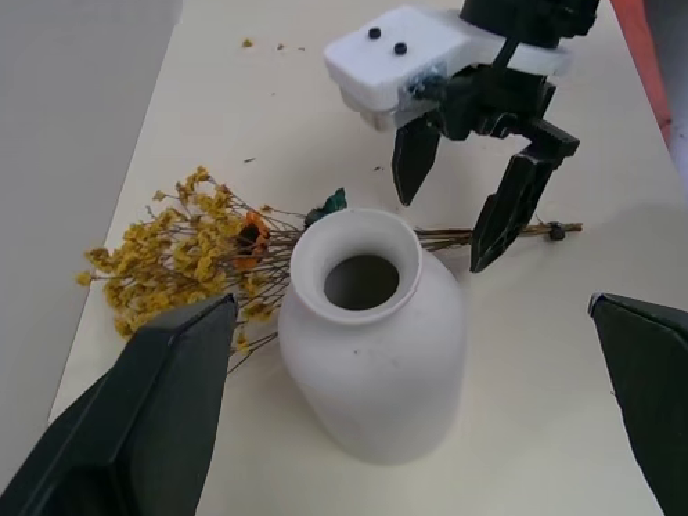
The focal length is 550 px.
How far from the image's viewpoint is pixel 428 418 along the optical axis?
0.781 feet

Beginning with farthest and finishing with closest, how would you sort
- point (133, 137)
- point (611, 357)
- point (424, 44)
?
1. point (133, 137)
2. point (424, 44)
3. point (611, 357)

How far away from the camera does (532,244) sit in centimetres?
32.9

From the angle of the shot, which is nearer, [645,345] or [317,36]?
[645,345]

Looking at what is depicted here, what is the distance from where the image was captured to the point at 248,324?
1.081ft

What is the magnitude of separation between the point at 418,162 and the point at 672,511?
0.852 feet

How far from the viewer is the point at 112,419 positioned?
0.210 ft

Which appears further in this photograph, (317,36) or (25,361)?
(317,36)

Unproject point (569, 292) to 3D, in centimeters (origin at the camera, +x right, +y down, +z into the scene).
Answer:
(13.0, 2.0, 30.9)

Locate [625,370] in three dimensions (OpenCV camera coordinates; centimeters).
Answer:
(4.8, 1.9, 9.1)

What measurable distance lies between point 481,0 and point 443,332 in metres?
0.150

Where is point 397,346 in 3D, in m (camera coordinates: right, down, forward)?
(0.020, 0.032, 0.197)

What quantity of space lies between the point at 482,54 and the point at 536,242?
13.4cm

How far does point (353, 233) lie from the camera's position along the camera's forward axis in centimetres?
20.0

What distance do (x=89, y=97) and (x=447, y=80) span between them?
35.9cm

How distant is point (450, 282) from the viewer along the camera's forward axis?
0.724ft

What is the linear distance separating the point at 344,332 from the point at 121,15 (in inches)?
19.02

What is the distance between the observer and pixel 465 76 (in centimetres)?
24.2

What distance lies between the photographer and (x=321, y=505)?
10.65 inches

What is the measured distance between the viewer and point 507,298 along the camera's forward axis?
1.029ft

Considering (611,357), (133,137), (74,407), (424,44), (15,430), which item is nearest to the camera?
(74,407)

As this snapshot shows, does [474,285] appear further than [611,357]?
Yes

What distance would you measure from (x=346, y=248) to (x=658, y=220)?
0.226 meters
